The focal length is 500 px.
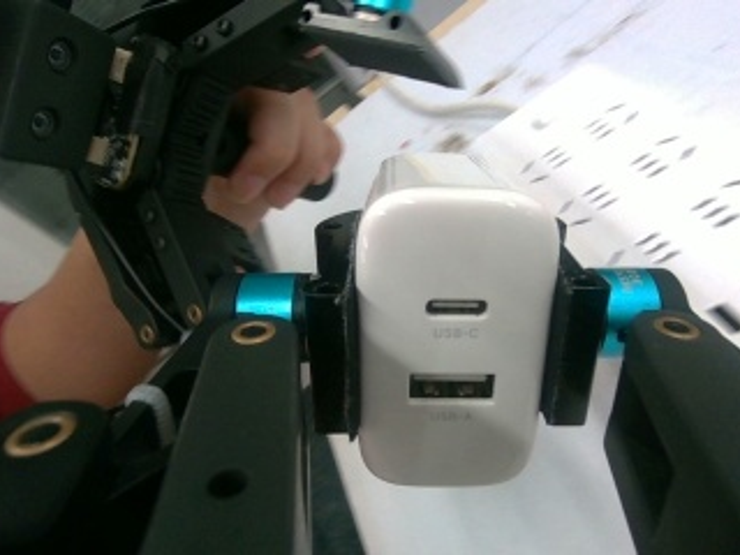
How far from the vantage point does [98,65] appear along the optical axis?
154 mm

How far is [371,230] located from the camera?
79 mm

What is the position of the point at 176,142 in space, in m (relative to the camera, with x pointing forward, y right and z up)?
(0.162, -0.061, 0.043)

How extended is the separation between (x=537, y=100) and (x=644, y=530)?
0.28 meters

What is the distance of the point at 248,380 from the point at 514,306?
0.142 feet

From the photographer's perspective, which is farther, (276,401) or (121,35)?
(121,35)

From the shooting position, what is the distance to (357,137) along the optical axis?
0.48 metres

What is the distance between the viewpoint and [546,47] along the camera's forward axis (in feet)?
1.26

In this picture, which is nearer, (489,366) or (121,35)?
(489,366)

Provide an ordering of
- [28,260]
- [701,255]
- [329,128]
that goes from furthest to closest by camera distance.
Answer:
[28,260]
[329,128]
[701,255]

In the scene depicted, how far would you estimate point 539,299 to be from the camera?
0.08m

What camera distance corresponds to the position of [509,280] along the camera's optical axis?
0.263 ft

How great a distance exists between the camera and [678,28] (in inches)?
12.21

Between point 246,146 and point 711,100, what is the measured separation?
244 mm

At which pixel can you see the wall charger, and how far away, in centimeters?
(456, 341), 8.4 centimeters

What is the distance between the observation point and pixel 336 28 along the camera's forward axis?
0.13 meters

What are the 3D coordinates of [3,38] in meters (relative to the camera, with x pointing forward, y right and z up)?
(0.135, -0.095, 0.062)

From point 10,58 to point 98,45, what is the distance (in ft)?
0.08
